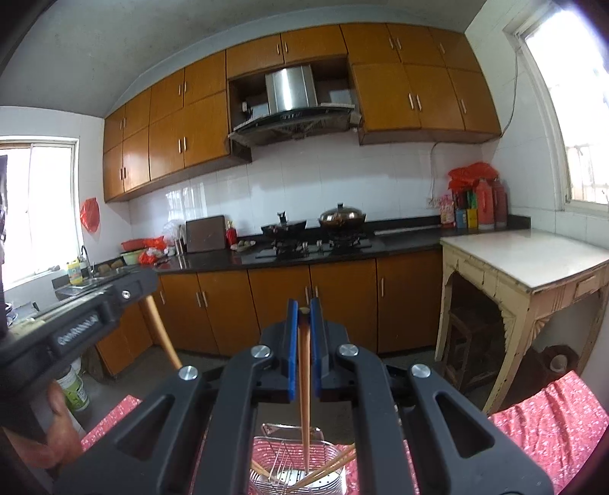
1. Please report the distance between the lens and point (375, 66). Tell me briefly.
1.18m.
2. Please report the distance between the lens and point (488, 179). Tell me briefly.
1.26m.
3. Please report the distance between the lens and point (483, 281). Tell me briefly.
0.68m.
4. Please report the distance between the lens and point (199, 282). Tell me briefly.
1.45m.
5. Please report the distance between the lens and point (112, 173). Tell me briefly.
1.65m.
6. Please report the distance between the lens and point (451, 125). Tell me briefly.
1.18m.
